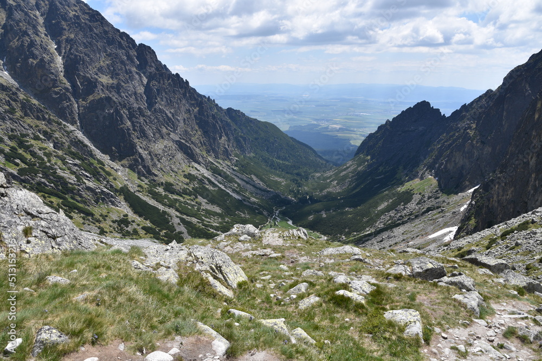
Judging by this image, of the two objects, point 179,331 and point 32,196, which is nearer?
point 179,331

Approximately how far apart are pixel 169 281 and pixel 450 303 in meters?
17.2

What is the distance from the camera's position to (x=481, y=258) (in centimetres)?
3341

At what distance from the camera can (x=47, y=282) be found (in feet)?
36.2

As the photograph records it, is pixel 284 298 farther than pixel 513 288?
No

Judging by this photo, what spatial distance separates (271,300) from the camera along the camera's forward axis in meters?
17.4

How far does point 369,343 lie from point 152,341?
9616 millimetres

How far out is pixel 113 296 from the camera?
422 inches

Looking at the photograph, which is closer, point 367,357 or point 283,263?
point 367,357

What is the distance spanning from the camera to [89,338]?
7906 millimetres

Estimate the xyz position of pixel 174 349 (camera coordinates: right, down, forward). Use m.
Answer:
(-3.08, 5.41, 8.75)

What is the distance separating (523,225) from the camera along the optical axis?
170 ft

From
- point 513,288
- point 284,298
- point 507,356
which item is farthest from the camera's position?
point 513,288

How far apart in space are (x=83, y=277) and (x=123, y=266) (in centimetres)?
309

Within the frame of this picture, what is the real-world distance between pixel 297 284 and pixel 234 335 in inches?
423

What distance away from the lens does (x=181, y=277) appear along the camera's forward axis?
1628 cm

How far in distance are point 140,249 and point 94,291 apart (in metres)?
10.4

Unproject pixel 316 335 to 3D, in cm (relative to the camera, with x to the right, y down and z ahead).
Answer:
(208, 712, 1255)

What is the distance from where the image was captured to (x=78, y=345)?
24.9 feet

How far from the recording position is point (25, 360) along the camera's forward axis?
6664 millimetres

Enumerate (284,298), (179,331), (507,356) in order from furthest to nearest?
(284,298)
(507,356)
(179,331)

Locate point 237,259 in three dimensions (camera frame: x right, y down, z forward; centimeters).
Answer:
(-385, 899, 3106)

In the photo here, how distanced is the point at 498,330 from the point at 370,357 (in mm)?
8926
